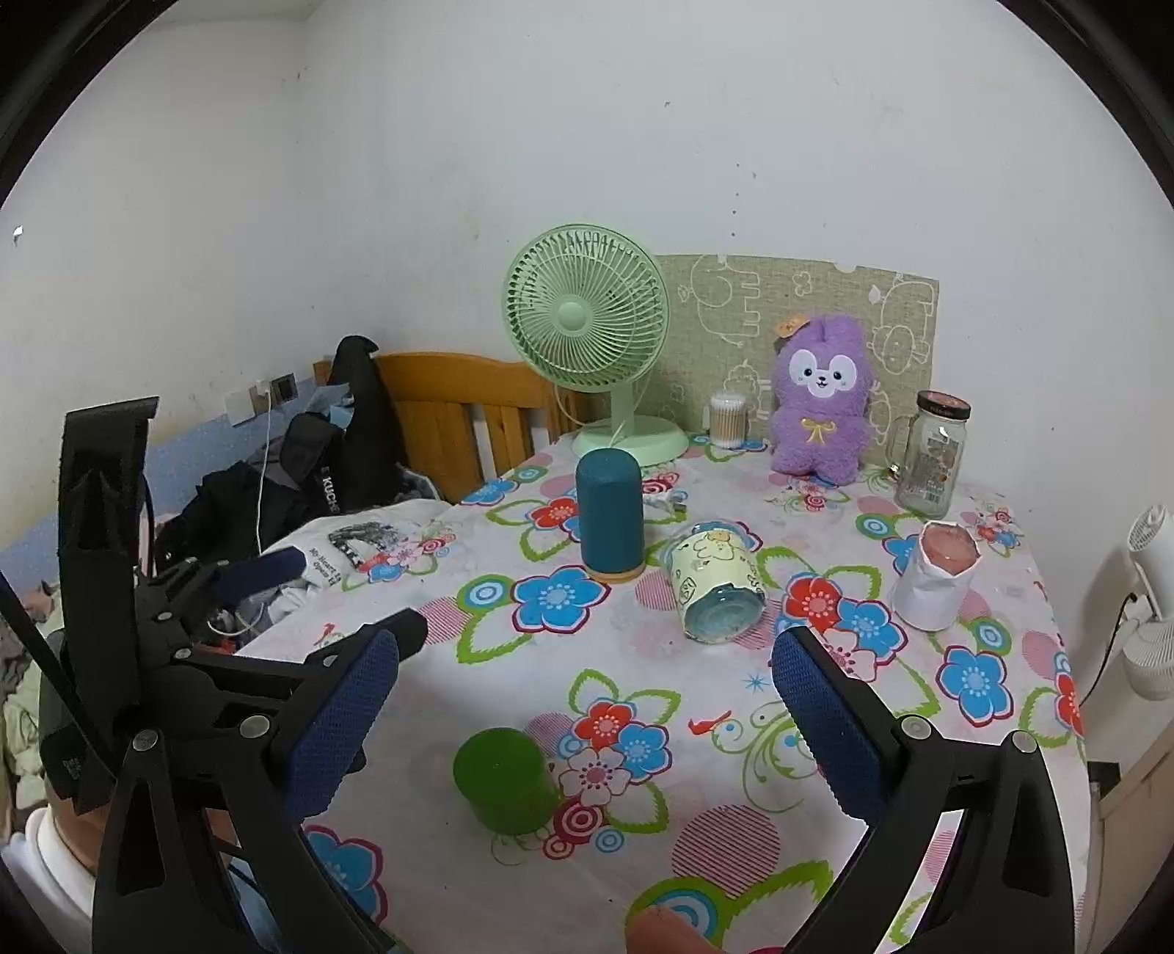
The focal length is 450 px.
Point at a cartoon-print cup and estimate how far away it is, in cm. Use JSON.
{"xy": [715, 581], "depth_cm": 29.7}
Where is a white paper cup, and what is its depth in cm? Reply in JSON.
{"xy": [927, 594], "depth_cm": 27.5}
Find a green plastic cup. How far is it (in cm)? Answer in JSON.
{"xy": [499, 770], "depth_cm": 19.9}
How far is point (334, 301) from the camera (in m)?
1.074
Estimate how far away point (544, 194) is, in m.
0.643
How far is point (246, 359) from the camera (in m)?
1.039
